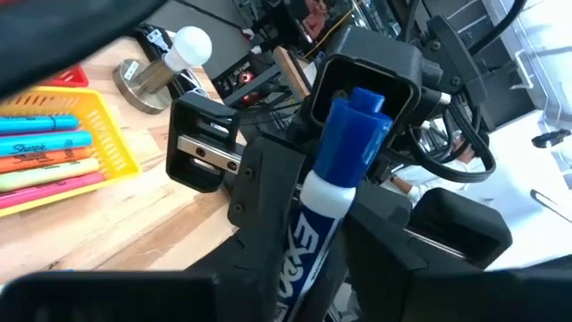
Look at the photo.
Q1. Distance, please: fingertips to the blue-capped marker at (358,126).
A) 2.0 cm
B) 4.3 cm
C) 0.9 cm
A1. B

Q2. In your own frame, how far and which ways do you need to move to touch the white bulb?
A) right by 16.1 cm, up by 6.4 cm, forward by 37.4 cm
B) left by 16.1 cm, down by 6.4 cm, forward by 37.4 cm
C) left by 16.1 cm, up by 6.4 cm, forward by 37.4 cm
D) right by 16.1 cm, down by 6.4 cm, forward by 37.4 cm
A2. C

